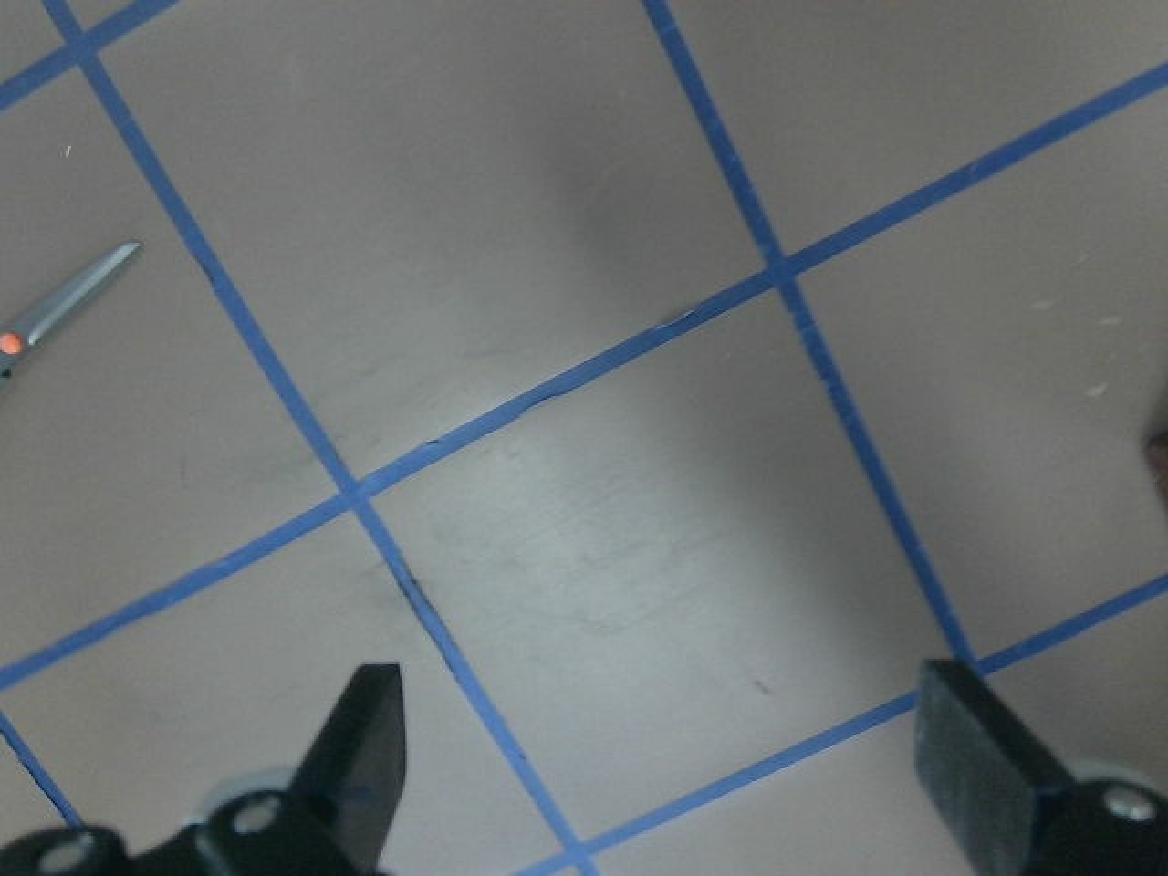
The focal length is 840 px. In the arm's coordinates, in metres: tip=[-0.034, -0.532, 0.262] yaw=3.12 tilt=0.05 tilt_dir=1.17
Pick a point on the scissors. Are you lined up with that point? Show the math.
Scissors: pixel (22, 336)
Going straight down, the gripper lands at: (624, 472)
Error right in the image ≈ -0.298 m
Error up in the image ≈ 0.072 m
Image right, in the arm's axes = (cos(yaw), sin(yaw)) = (cos(3.12), sin(3.12)) = (-1.000, 0.022)
Image up, in the arm's axes = (-sin(yaw), cos(yaw)) = (-0.022, -1.000)
Move = error right × image right + error up × image up = -0.298 × (-1.000, 0.022) + 0.072 × (-0.022, -1.000) = (0.296, -0.079) m
New position = tip + move = (-0.034, -0.532) + (0.296, -0.079) = (0.262, -0.611) m
Length of the move = √(0.296² + (-0.079)²) = 0.306 m
Lined up (within 0.02 m)? 0.306 ≥ 0.02, so no
